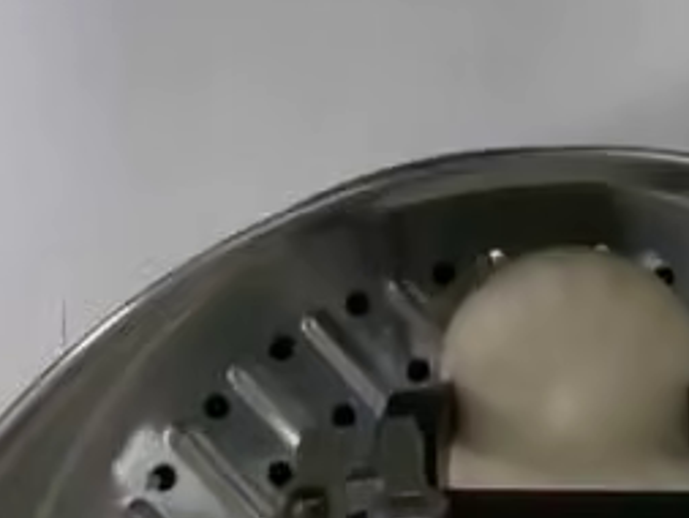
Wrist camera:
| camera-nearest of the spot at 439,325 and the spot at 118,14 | the spot at 439,325 |
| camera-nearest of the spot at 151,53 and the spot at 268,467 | the spot at 268,467 |
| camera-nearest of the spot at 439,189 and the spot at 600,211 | the spot at 439,189 |
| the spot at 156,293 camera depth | 17cm |
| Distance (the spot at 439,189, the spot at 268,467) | 10cm |
